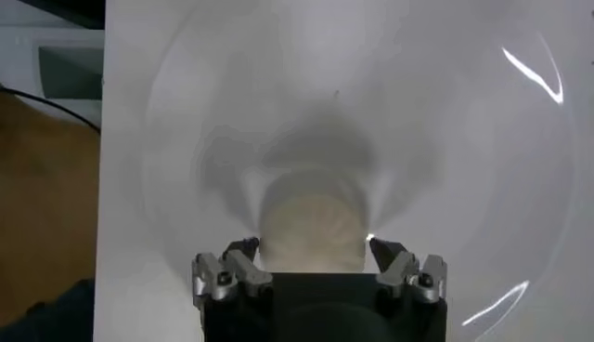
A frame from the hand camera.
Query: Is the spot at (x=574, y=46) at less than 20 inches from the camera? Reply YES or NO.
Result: YES.
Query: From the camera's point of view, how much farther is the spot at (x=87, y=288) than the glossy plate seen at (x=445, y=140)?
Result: 23.7 inches.
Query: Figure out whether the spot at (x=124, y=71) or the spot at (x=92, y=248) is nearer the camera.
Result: The spot at (x=124, y=71).
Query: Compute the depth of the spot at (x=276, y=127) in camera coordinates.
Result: 9.4 inches.
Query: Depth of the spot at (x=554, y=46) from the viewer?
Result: 9.8 inches.
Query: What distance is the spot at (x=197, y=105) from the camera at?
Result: 8.8 inches.
